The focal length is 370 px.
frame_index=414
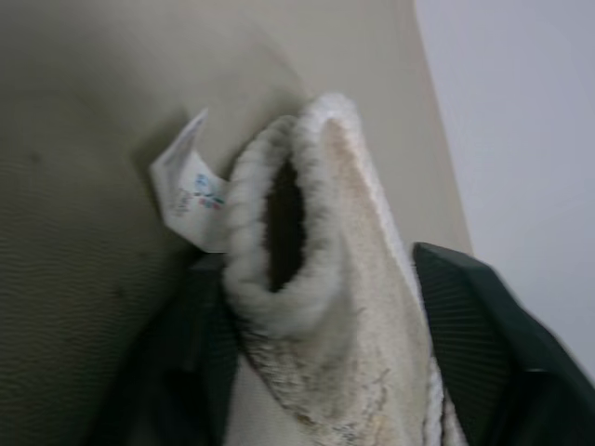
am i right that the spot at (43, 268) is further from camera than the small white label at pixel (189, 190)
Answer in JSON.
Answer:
{"estimate": false}
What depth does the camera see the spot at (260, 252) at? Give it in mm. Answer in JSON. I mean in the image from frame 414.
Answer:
{"estimate_mm": 82}
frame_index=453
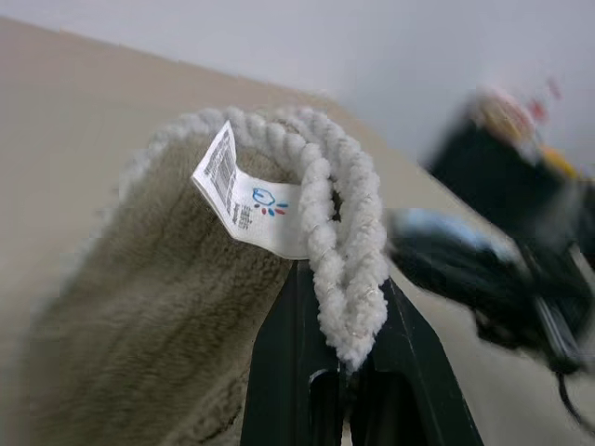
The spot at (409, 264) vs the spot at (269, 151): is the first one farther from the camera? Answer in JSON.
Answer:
{"estimate": true}
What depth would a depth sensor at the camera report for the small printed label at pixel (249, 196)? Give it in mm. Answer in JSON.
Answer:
{"estimate_mm": 108}
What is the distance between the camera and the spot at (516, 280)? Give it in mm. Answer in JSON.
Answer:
{"estimate_mm": 183}
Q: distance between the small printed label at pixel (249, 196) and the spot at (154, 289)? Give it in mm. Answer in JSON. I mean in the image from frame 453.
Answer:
{"estimate_mm": 41}
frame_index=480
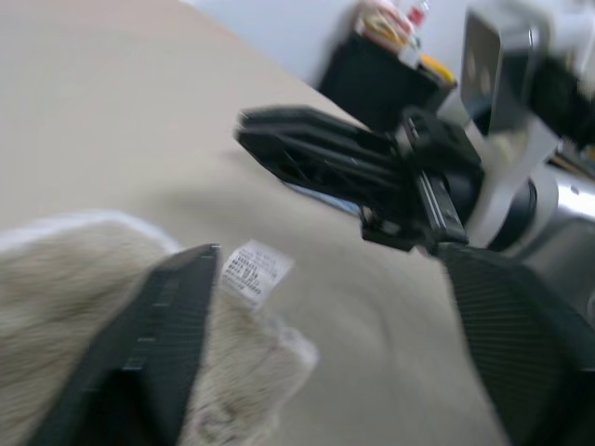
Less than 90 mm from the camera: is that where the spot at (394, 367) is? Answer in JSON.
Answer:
{"estimate": false}
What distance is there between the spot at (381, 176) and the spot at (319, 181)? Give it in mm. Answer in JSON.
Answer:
{"estimate_mm": 27}
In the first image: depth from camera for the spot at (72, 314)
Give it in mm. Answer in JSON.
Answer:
{"estimate_mm": 66}
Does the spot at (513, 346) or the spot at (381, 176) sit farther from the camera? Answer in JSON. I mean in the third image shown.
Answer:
{"estimate": "spot at (381, 176)"}
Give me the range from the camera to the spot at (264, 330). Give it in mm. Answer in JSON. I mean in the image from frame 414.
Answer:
{"estimate_mm": 74}
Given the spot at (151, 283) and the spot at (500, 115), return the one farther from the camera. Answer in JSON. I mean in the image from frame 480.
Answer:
{"estimate": "spot at (500, 115)"}
